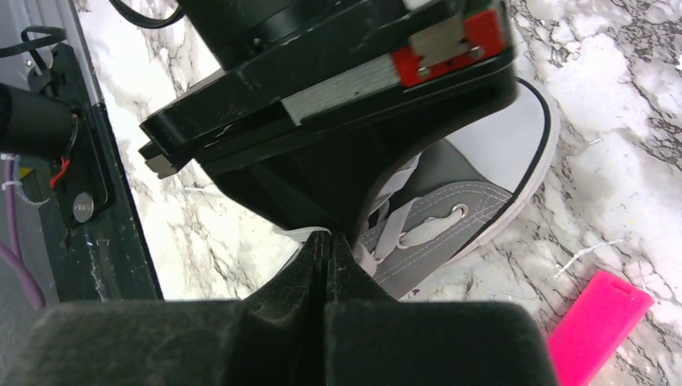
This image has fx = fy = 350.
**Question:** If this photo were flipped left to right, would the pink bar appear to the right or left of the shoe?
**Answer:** left

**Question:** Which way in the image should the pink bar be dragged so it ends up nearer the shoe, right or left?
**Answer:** left

